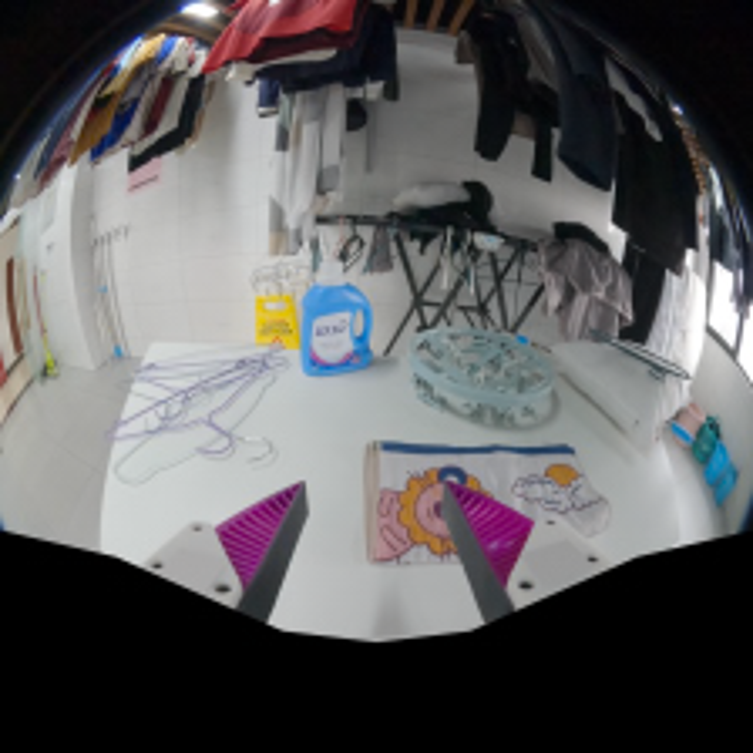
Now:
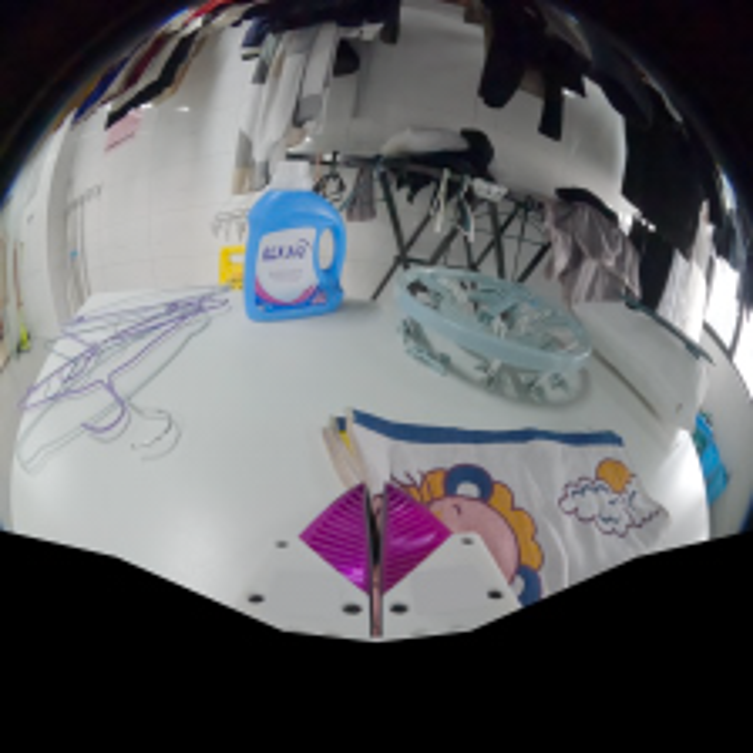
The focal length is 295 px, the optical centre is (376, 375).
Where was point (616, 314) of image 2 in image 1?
[585, 350]
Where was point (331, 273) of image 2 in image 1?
[362, 341]
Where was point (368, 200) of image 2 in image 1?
[385, 255]
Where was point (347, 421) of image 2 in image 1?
[380, 443]
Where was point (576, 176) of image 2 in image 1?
[572, 208]
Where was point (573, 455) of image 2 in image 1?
[526, 461]
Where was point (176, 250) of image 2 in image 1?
[210, 295]
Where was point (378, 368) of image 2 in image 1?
[398, 409]
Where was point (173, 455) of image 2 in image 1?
[275, 465]
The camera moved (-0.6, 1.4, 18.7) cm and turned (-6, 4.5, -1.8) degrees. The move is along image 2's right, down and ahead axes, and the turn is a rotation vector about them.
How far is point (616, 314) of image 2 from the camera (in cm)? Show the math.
Match in image 1: (585, 350)
Lens distortion: too large to triangulate
Depth ≈ 41.0 cm
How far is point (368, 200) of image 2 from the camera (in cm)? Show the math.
Match in image 1: (385, 255)
Lens distortion: too large to triangulate
Depth ≈ 103.4 cm
